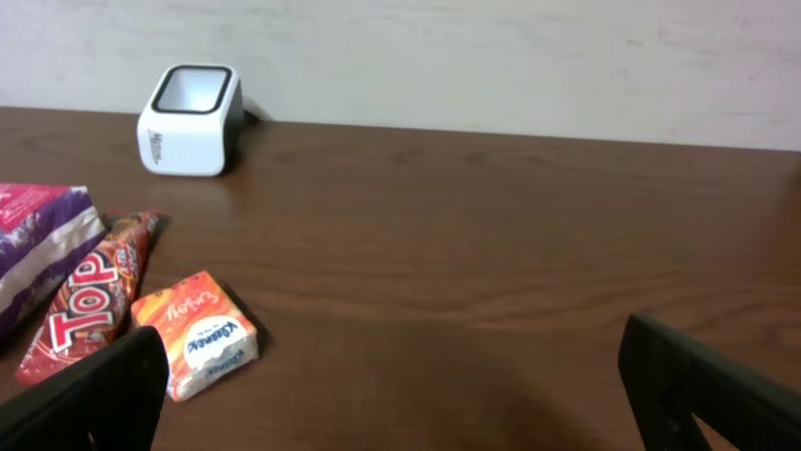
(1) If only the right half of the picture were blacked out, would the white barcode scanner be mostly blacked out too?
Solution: no
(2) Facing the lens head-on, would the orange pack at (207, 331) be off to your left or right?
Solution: right
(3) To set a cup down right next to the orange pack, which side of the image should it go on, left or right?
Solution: left
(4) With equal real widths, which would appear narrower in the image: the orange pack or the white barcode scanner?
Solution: the white barcode scanner
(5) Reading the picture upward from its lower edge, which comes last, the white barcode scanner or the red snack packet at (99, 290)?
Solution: the white barcode scanner
